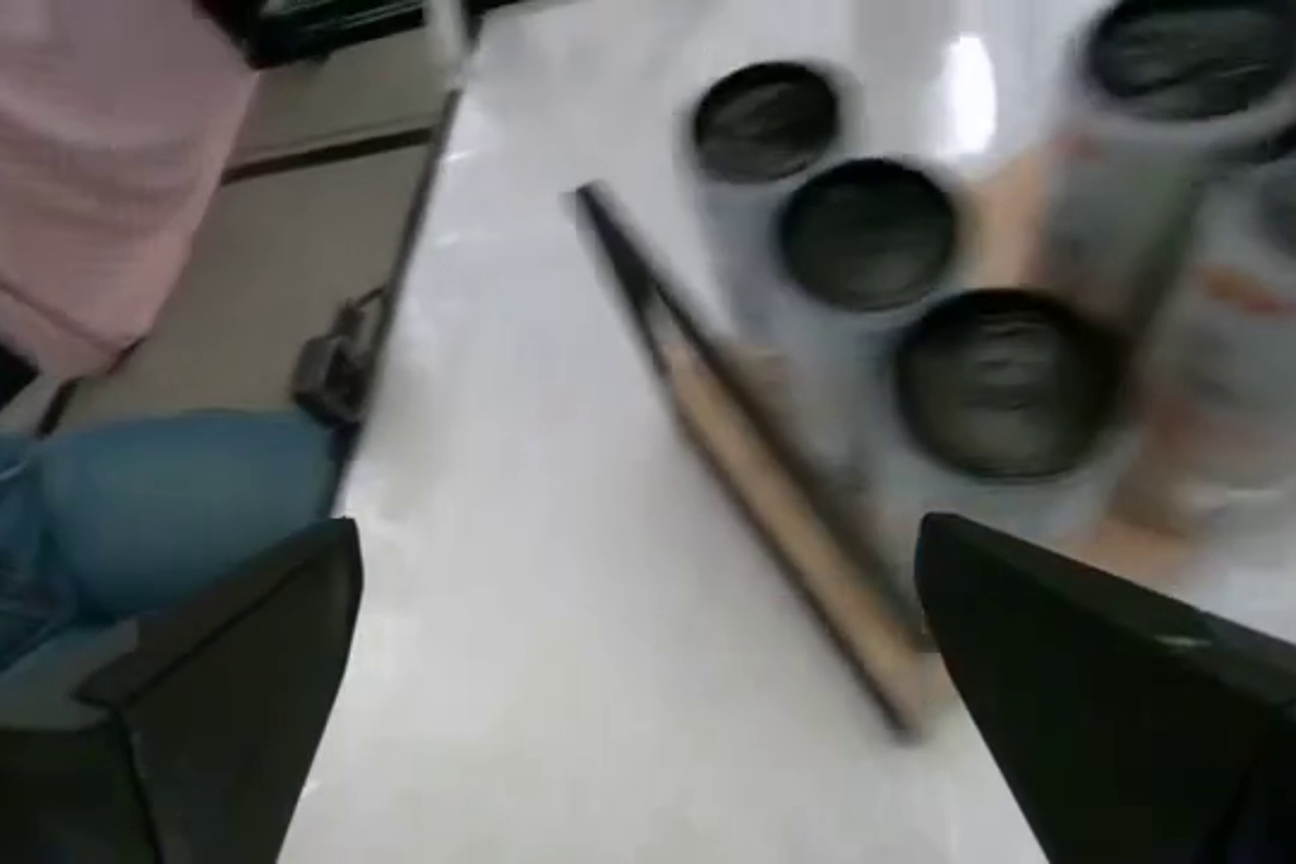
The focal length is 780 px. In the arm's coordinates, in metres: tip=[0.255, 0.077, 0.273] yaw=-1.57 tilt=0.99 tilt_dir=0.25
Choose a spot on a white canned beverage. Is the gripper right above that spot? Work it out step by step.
White canned beverage: at (867, 265)
Where the gripper would land: (831, 824)
Gap right in the picture ≈ 0.047 m
Gap up in the picture ≈ 0.112 m
Picture right, in the arm's axes = (cos(yaw), sin(yaw)) = (cos(-1.57), sin(-1.57)) = (0.001, -1.000)
Picture up, in the arm's axes = (-sin(yaw), cos(yaw)) = (1.000, 0.001)
Move = gap right × picture right + gap up × picture up = 0.047 × (0.001, -1.000) + 0.112 × (1.000, 0.001) = (0.112, -0.047) m
Goal = tip + move = (0.255, 0.077) + (0.112, -0.047) = (0.367, 0.030) m
Distance to move = √(0.112² + (-0.047)²) = 0.121 m
Lined up (within 0.02 m)? 0.121 ≥ 0.02, so no
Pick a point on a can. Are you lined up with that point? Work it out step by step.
Can: at (764, 118)
Where the gripper would land: (831, 824)
Gap right in the picture ≈ 0.029 m (as if seen from straight overhead; perspective puts the point's pixel left of the landing spot)
Gap up in the picture ≈ 0.179 m
Picture right, in the arm's axes = (cos(yaw), sin(yaw)) = (cos(-1.57), sin(-1.57)) = (0.001, -1.000)
Picture up, in the arm's axes = (-sin(yaw), cos(yaw)) = (1.000, 0.001)
Move = gap right × picture right + gap up × picture up = 0.029 × (0.001, -1.000) + 0.179 × (1.000, 0.001) = (0.179, -0.029) m
Goal = tip + move = (0.255, 0.077) + (0.179, -0.029) = (0.434, 0.048) m
Distance to move = √(0.179² + (-0.029)²) = 0.181 m
Lined up (within 0.02 m)? 0.181 ≥ 0.02, so no
